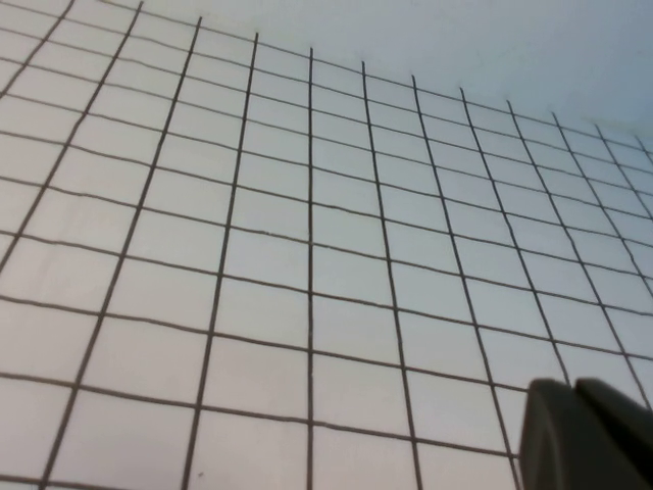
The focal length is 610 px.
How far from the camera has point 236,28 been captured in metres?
0.515

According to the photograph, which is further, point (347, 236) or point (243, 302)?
point (347, 236)

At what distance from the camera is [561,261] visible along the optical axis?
42.5 centimetres

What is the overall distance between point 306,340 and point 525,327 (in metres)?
0.141

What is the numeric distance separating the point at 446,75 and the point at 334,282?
29.8cm

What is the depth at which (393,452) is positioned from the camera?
0.916ft

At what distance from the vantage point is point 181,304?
30.0cm

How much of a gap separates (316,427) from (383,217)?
0.163 metres

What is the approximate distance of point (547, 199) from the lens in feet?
1.565

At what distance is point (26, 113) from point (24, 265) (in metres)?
0.120

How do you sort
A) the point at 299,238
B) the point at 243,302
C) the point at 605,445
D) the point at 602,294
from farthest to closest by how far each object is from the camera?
the point at 602,294
the point at 299,238
the point at 243,302
the point at 605,445

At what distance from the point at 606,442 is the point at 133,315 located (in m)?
0.235

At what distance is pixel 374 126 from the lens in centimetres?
47.5

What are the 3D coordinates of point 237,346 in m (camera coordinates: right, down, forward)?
(-0.039, 0.045, 0.293)

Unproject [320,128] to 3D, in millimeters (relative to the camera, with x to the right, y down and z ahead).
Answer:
(2, -91, 450)

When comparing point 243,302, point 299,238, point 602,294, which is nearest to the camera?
point 243,302

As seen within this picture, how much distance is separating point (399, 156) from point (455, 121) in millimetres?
93

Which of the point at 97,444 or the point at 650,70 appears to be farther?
the point at 650,70

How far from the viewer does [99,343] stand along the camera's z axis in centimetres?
27.2

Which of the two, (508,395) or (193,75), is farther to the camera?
(193,75)

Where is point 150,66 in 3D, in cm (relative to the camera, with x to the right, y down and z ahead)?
(-11.8, -13.0, 43.6)

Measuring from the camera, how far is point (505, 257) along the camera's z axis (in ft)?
1.341

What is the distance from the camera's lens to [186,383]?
271 mm
